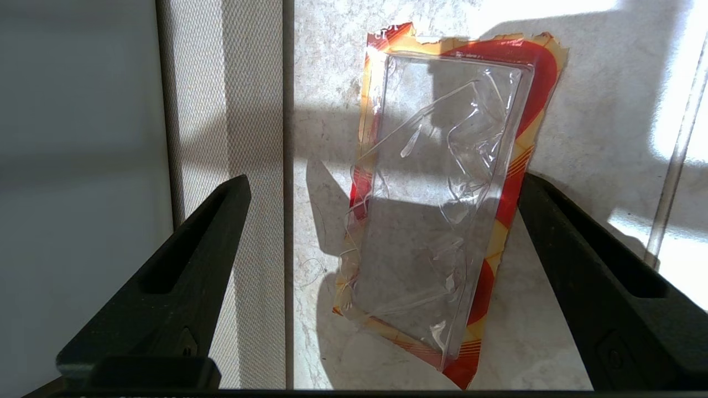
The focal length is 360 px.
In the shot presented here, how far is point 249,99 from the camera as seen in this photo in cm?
14.9

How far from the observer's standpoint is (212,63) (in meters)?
0.14

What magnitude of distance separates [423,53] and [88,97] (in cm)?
13.3

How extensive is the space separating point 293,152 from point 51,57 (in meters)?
0.10

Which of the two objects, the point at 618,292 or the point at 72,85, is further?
the point at 72,85

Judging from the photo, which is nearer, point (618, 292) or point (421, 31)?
point (618, 292)

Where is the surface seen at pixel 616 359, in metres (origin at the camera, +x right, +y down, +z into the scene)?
(0.058, 0.034, 0.078)

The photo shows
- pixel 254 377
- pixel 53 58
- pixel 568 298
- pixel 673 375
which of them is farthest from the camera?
pixel 254 377

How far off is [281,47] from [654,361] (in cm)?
15.6

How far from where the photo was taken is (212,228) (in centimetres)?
9.9

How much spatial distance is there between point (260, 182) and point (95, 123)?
71 mm

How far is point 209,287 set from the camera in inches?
3.61

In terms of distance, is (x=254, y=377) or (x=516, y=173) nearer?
(x=516, y=173)

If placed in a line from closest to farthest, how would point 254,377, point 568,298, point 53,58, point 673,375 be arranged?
1. point 673,375
2. point 568,298
3. point 53,58
4. point 254,377

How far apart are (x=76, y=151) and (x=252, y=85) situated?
0.08 m

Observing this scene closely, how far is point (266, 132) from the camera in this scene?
0.16 metres

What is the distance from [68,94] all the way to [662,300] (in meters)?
0.20

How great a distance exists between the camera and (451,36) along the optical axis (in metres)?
0.12

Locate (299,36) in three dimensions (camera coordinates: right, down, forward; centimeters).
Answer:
(-2.2, -6.9, 14.8)

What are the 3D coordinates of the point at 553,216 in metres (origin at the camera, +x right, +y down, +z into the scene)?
(0.056, 0.004, 0.101)

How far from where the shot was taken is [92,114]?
5.81 inches

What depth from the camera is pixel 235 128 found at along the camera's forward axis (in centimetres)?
14.8

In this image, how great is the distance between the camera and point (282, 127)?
165 millimetres
